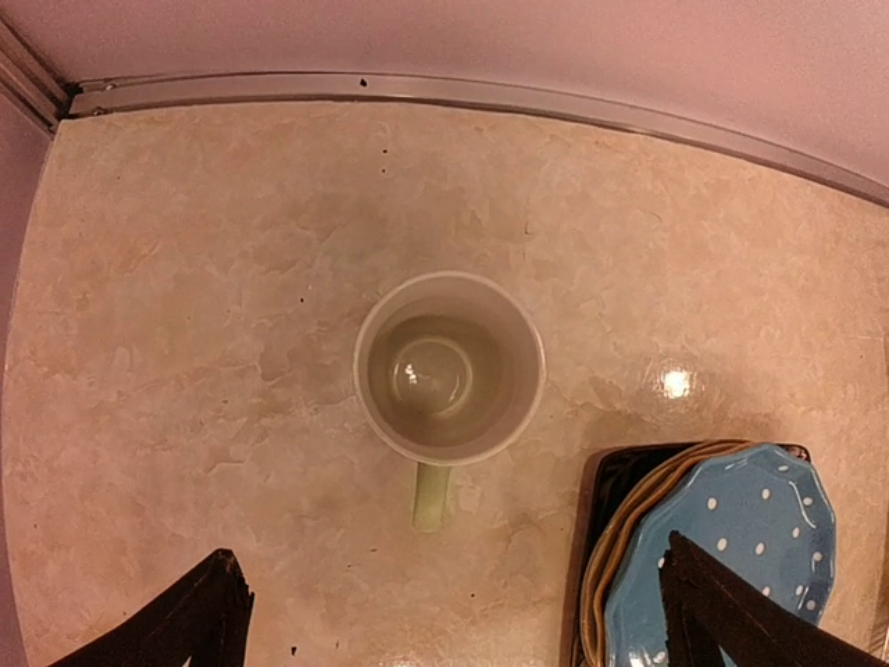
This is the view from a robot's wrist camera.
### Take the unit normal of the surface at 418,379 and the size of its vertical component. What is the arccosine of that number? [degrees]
1°

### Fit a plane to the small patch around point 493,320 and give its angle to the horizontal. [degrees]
84°

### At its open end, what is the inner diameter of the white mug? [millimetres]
75 mm

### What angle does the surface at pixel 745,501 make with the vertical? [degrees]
87°

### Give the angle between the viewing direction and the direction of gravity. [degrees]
10°

